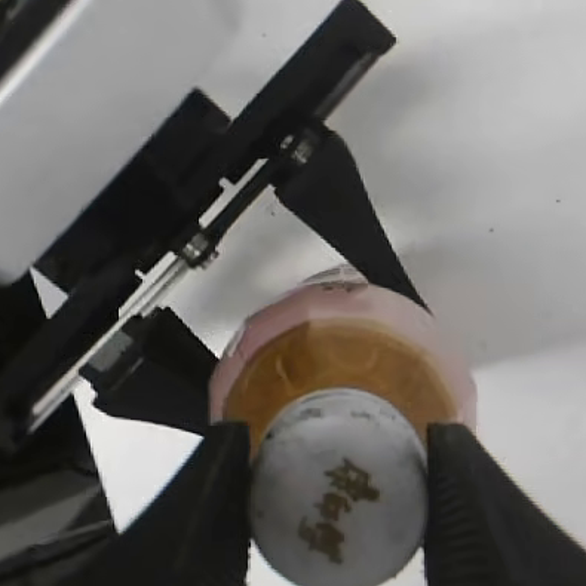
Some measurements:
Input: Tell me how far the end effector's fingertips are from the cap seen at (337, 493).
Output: 0.022 meters
